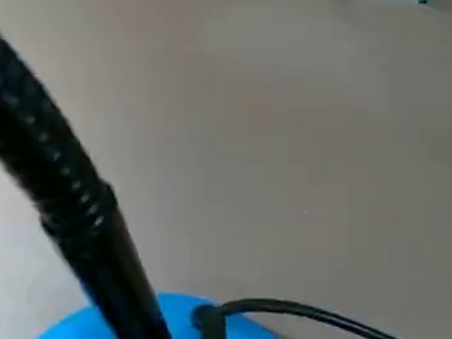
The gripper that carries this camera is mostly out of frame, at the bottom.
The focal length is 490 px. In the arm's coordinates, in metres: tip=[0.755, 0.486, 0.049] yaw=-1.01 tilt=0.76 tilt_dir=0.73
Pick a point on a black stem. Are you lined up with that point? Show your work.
Black stem: pixel (25, 166)
Spot straight below the gripper: (177, 338)
Error right in the picture ≈ 0.003 m
Error up in the picture ≈ -0.012 m, after correcting for the viewing angle (in raw pixels, the point is above the landing spot)
Picture right, in the arm's axes = (cos(yaw), sin(yaw)) = (cos(-1.01), sin(-1.01)) = (0.532, -0.847)
Picture up, in the arm's axes = (-sin(yaw), cos(yaw)) = (0.847, 0.532)
Move = error right * picture right + error up * picture up = 0.003 * (0.532, -0.847) + (-0.012) * (0.847, 0.532) = (-0.009, -0.009) m
Target = tip + move = (0.755, 0.486) + (-0.009, -0.009) = (0.746, 0.477) m
Length of the move = sqrt((-0.009)^2 + (-0.009)^2) = 0.013 m
Lined up (within 0.02 m)? 0.013 < 0.02, so yes
